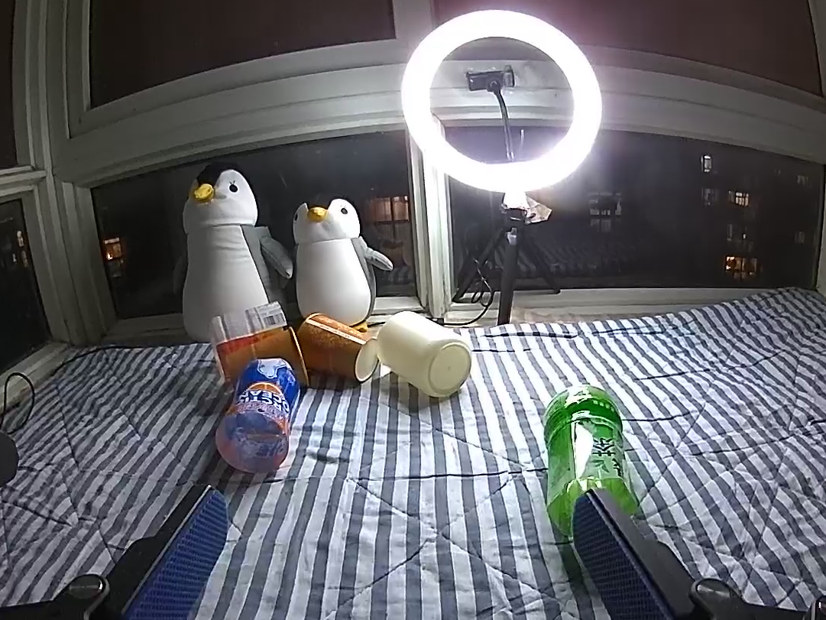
Q1. Pulled directly away from the camera, would the cream plastic cup lead the way ahead of the green bottle at pixel (584,438)?
A: no
B: yes
A1. B

Q2. If the wrist rolled 180 degrees so the camera is upside down, would the cream plastic cup show up to the right or left of the green bottle at pixel (584,438)?
A: right
B: left
A2. A

Q3. Would a person facing the camera see the green bottle at pixel (584,438) to the right of the cream plastic cup?
A: yes
B: no
A3. B

